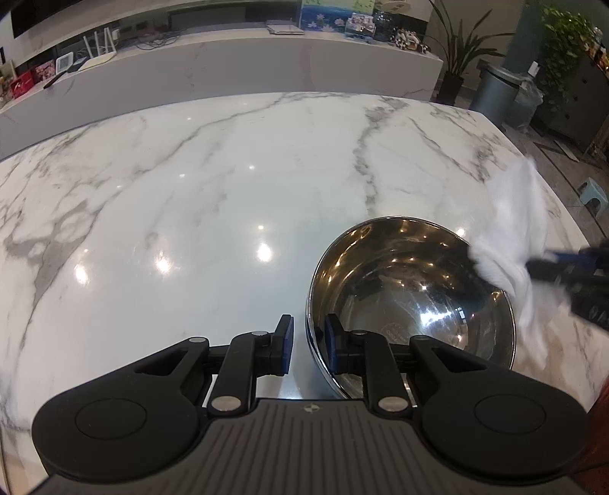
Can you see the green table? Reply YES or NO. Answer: NO.
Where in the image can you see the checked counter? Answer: Not visible.
How far does the camera sit from the counter @ (190, 198)? Answer in metres. Answer: 0.258
